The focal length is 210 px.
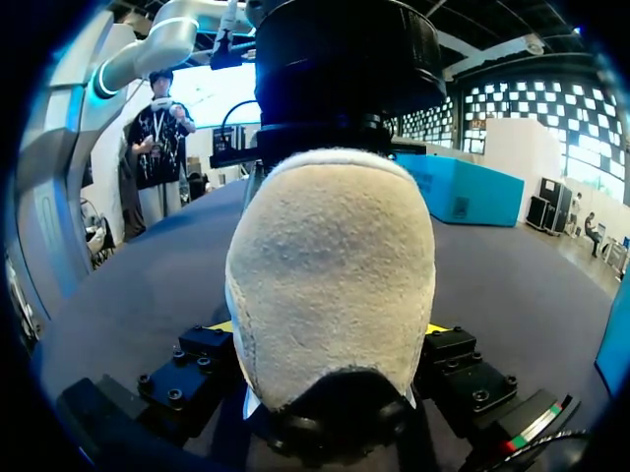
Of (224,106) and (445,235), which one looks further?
(224,106)

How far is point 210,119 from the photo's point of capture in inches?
53.46

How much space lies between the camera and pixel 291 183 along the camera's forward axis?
5.3 cm

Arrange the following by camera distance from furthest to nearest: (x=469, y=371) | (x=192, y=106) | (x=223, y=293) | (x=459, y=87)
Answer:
(x=459, y=87) → (x=192, y=106) → (x=223, y=293) → (x=469, y=371)

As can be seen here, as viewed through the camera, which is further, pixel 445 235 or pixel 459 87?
pixel 459 87

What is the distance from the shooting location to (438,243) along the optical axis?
1.000 feet

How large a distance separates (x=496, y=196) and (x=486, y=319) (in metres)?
0.392

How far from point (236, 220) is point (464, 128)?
699.8 cm

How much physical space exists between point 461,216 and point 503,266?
18.6cm

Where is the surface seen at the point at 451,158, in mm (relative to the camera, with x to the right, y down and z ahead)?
(256, -174, 352)

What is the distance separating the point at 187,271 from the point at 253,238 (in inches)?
8.24

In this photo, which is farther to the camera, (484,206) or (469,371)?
(484,206)

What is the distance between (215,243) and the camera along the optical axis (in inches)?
10.80

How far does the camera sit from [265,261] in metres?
0.054

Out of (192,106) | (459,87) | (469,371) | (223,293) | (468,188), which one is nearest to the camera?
(469,371)

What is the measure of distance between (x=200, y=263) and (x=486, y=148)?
20.937 ft

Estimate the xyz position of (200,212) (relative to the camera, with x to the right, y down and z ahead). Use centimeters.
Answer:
(-29.8, -6.7, 41.1)

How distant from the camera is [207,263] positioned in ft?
0.732

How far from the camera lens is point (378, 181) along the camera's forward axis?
0.053m

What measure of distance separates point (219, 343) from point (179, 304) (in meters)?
0.130

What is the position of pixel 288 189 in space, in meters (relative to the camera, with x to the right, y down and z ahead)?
(-0.011, -0.014, 0.053)

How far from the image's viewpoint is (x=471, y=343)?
0.064 metres

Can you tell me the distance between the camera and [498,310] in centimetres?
15.3
